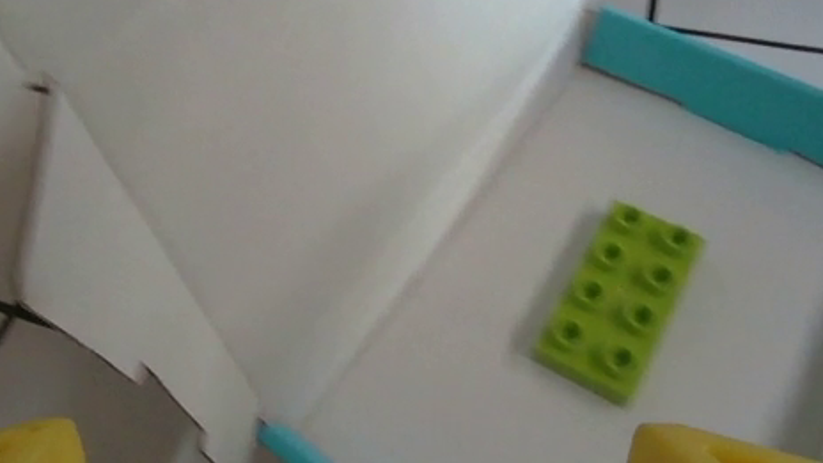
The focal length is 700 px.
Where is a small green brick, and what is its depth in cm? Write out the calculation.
Position in the image: (602, 334)
Opposite edges: (574, 277), (666, 323)
Span in the image = sqrt((666 - 574)**2 + (323 - 277)**2) = 103 px
Real span ~ 3.1 cm
Distance from the camera = focal length * real span / span in the image = 700 * 3.1 / 103 = 21.1 cm
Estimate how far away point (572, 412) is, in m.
0.214
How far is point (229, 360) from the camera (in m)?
0.169
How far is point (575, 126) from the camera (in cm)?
27.7
